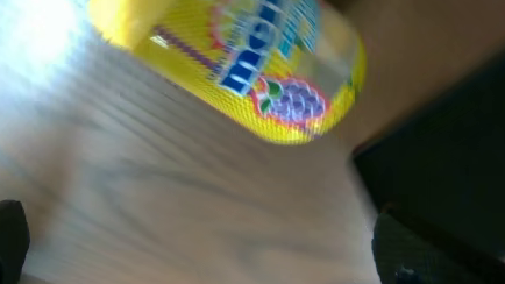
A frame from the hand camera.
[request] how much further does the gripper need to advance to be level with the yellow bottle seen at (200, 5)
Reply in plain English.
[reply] Depth-wise, along the approach, the yellow bottle seen at (200, 5) lies in front of the fingers by 37 millimeters.
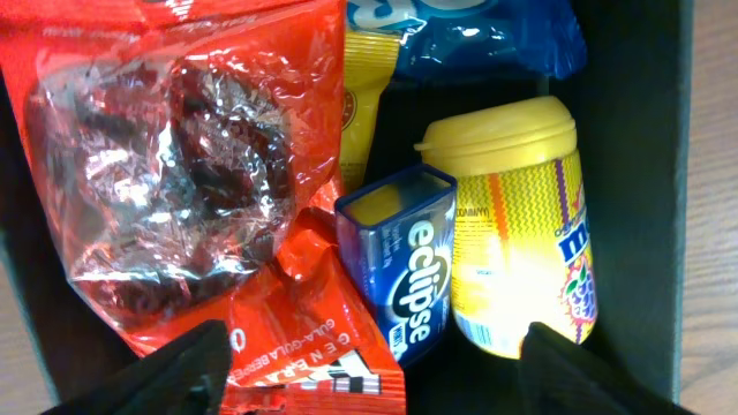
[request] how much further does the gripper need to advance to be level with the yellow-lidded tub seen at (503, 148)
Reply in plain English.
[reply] Depth-wise, along the approach, the yellow-lidded tub seen at (503, 148) lies in front of the fingers by 44 millimeters.
